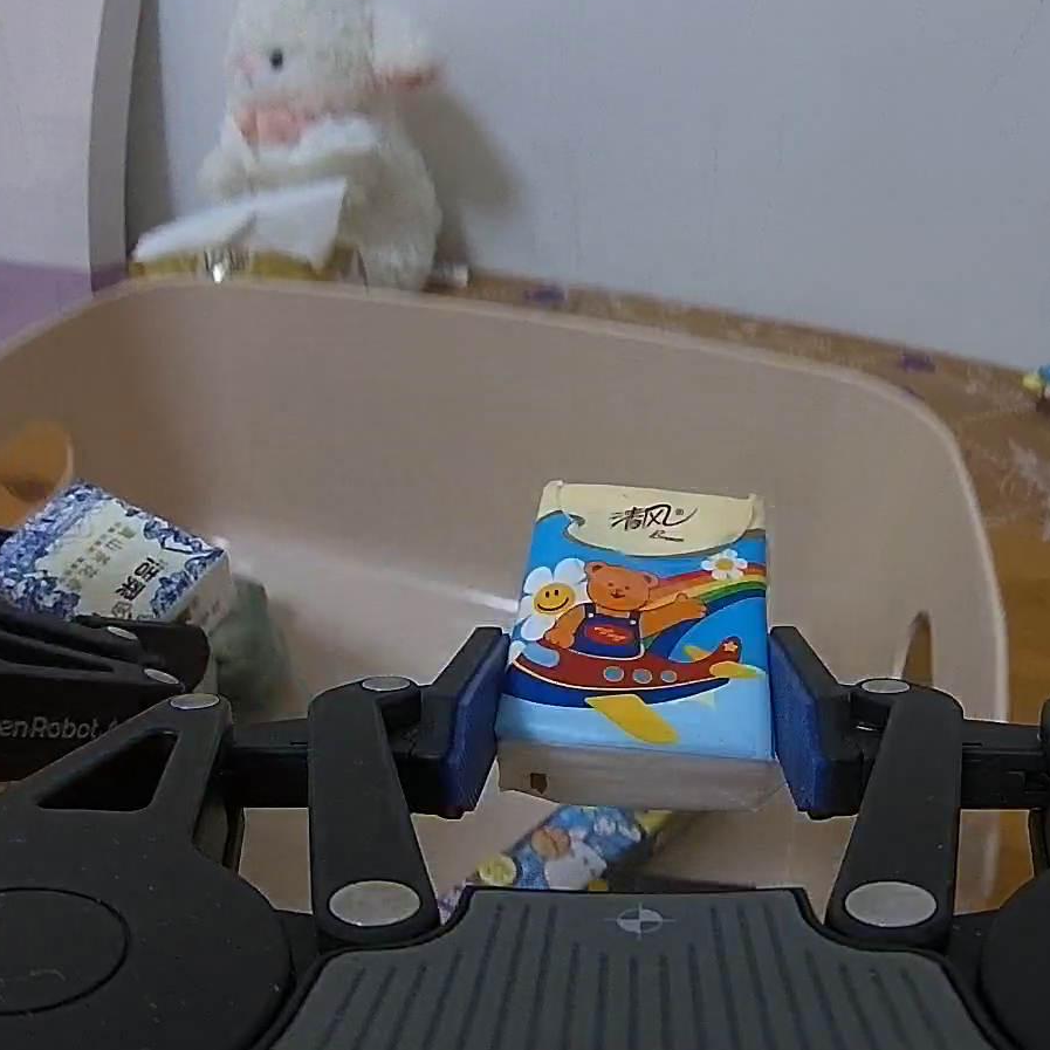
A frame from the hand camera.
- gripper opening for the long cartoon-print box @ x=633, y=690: 3.9 cm
